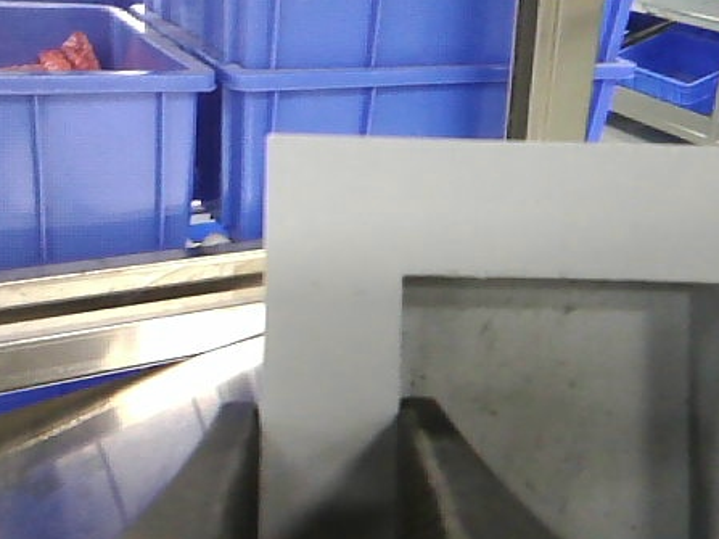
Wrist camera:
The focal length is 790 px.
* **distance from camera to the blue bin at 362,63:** 73.2 centimeters
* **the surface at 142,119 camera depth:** 65.6 centimeters
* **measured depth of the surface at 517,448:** 12.8 centimeters
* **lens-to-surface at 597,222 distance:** 11.6 centimeters
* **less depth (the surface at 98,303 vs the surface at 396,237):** The surface at 396,237
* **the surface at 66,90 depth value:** 60.2 centimeters
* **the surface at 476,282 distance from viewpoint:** 12.5 centimeters
